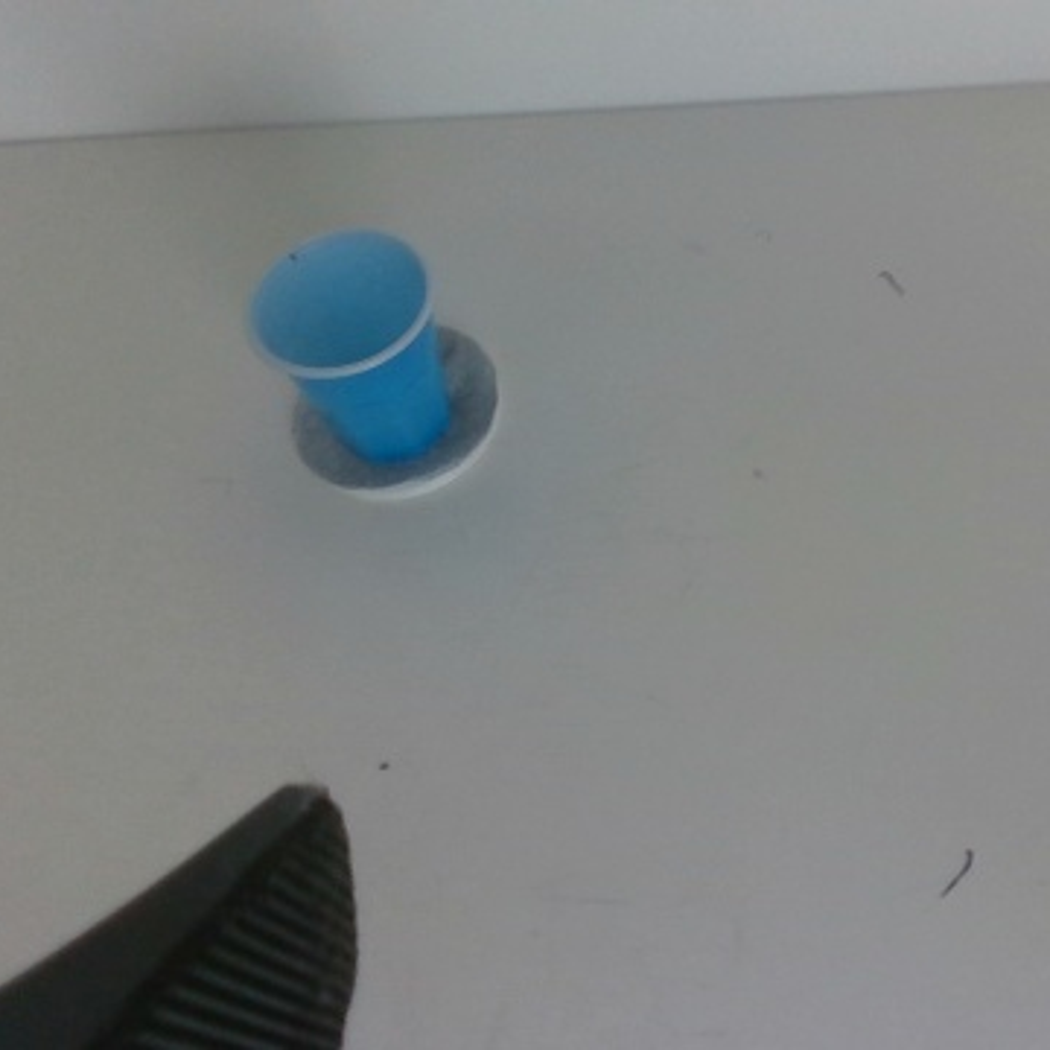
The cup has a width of 6.1 cm.
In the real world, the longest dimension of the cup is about 9.1 cm.
